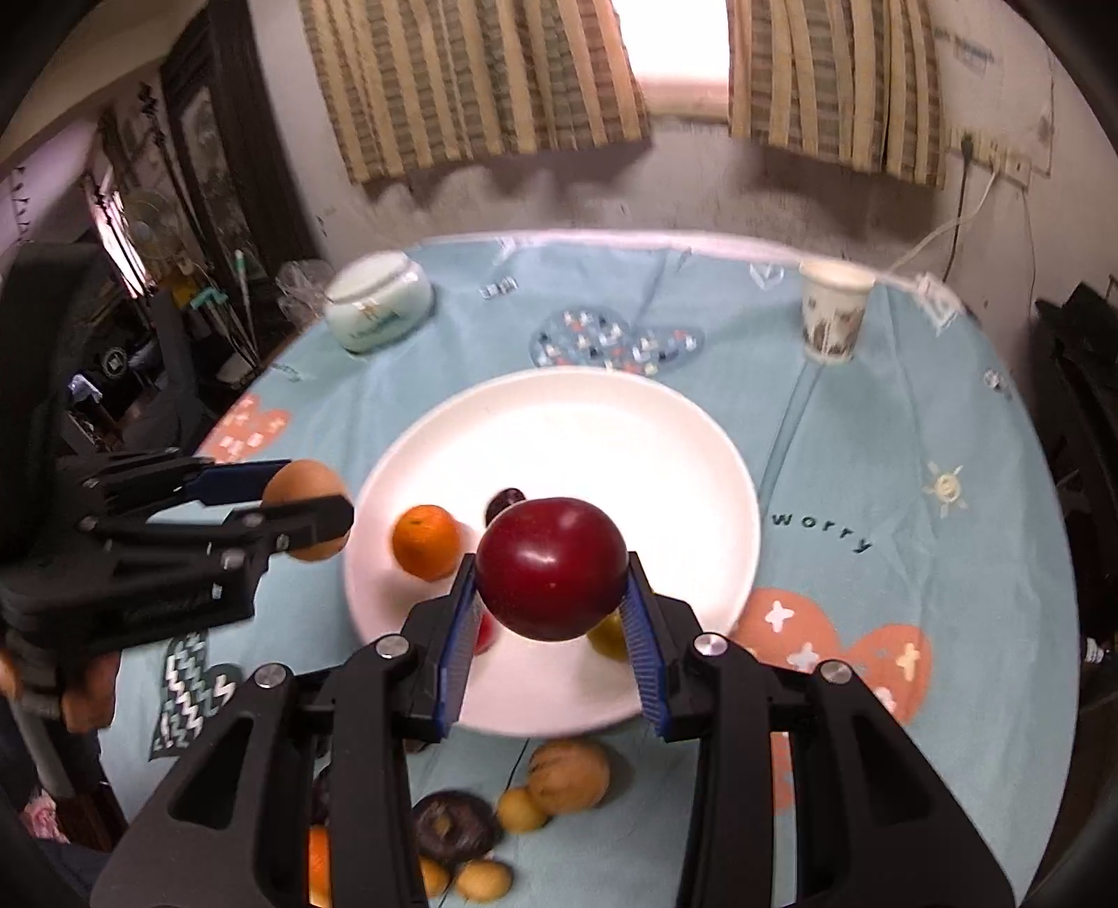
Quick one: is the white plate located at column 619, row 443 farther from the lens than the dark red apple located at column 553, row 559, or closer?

farther

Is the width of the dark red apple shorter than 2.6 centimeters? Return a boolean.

false

